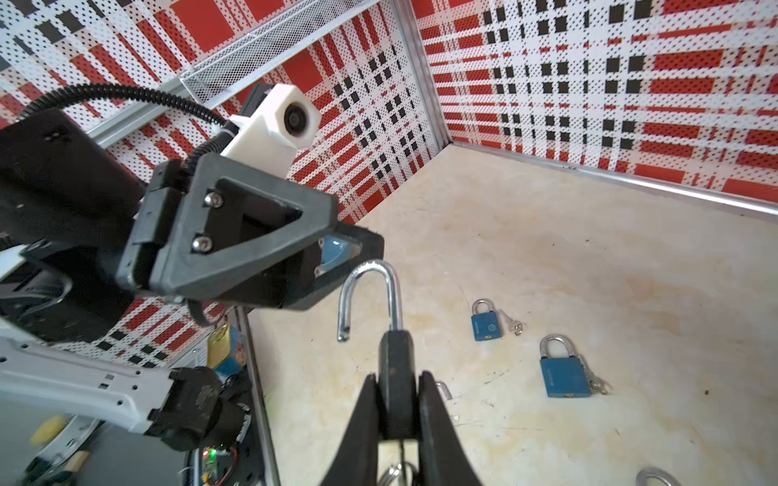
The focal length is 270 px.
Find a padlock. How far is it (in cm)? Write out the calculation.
Position in the image: (565, 380)
Edges: (542, 372), (581, 362)
Apparent size = sqrt((581 - 542)^2 + (372 - 362)^2) = 40 px
Physical size ≈ 4.6 cm
Distance = focal length * physical size / apparent size = 270 * 4.6 / 40 = 31.1 cm
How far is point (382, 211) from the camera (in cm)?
73.0
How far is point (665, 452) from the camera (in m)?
0.263
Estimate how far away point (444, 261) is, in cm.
53.2
